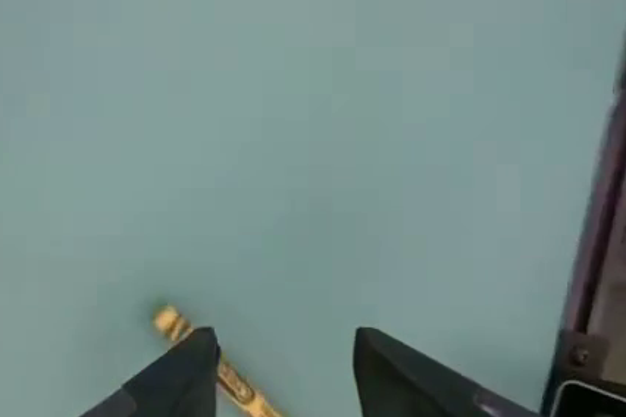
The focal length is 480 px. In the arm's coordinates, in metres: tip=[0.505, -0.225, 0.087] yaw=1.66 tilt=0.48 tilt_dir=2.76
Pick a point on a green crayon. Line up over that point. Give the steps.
Green crayon: at (238, 385)
Spot straight below the gripper: (219, 331)
Gap right in the image: about 0.007 m
Gap up in the image: about -0.021 m
Image right, in the arm's axes = (cos(yaw), sin(yaw)) = (cos(1.66), sin(1.66)) = (-0.089, 0.996)
Image up, in the arm's axes = (-sin(yaw), cos(yaw)) = (-0.996, -0.089)
Move = gap right * image right + gap up * image up = 0.007 * (-0.089, 0.996) + (-0.021) * (-0.996, -0.089) = (0.020, 0.009) m
New position = tip + move = (0.505, -0.225) + (0.020, 0.009) = (0.525, -0.216) m
Distance to move = sqrt(0.020^2 + 0.009^2) = 0.022 m
Already lined up (within 0.02 m)? 0.022 >= 0.02, so no
